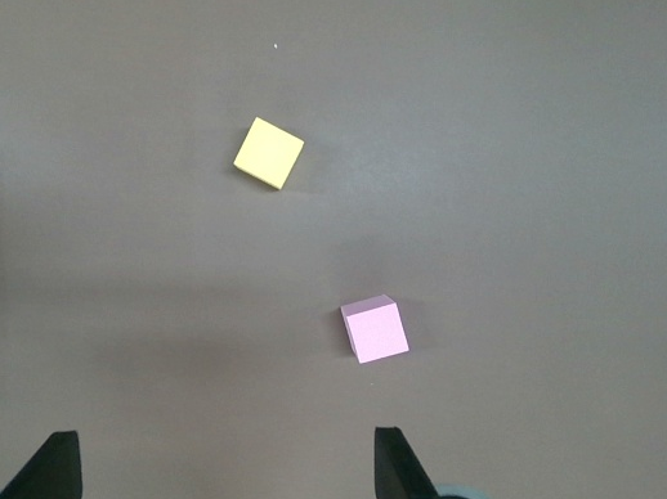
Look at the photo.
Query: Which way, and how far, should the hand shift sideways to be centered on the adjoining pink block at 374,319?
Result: Probably 14.7 centimetres to the right.
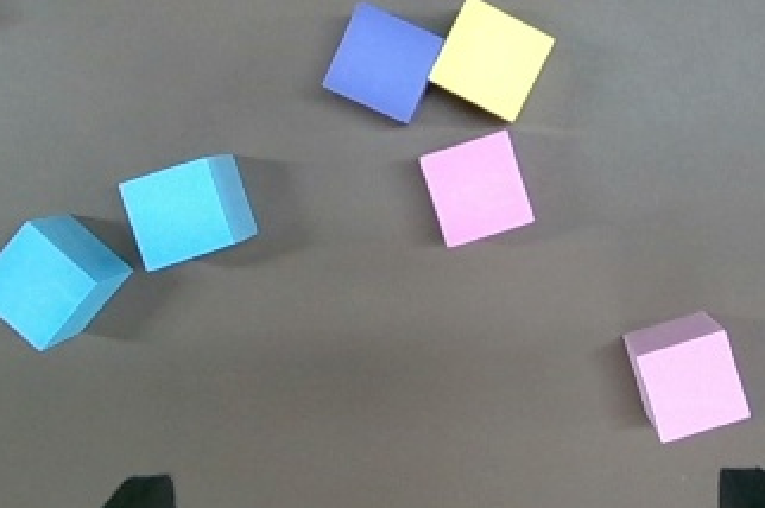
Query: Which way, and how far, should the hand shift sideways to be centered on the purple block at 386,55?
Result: Probably 6.3 centimetres to the left.
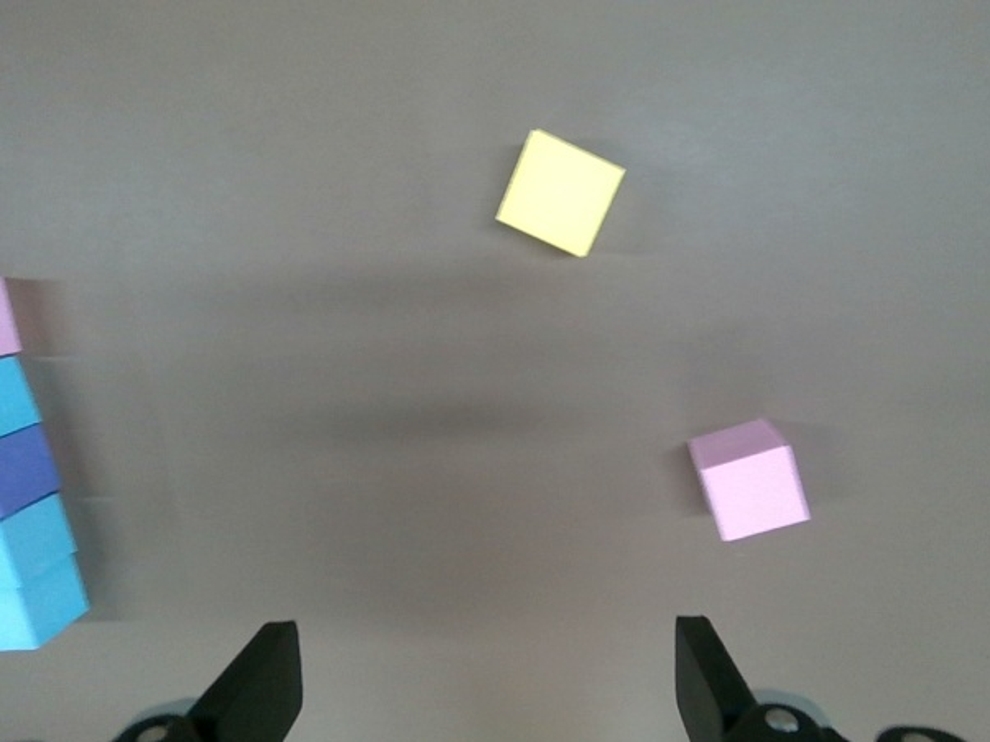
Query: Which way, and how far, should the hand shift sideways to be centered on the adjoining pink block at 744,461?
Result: Probably 16.2 centimetres to the right.
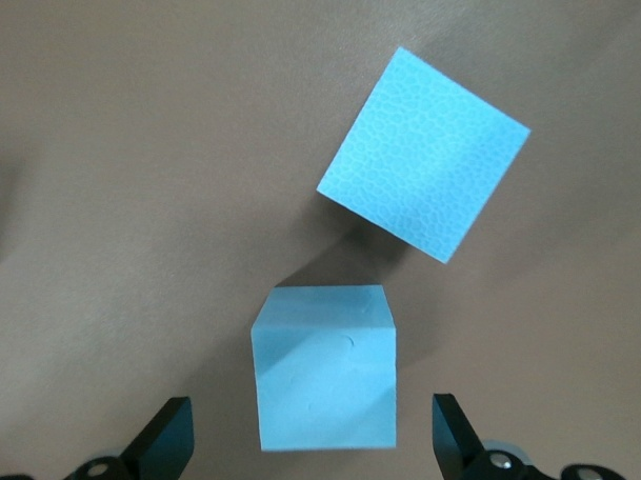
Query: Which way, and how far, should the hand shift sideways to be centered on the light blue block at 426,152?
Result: Probably 4.4 centimetres to the right.
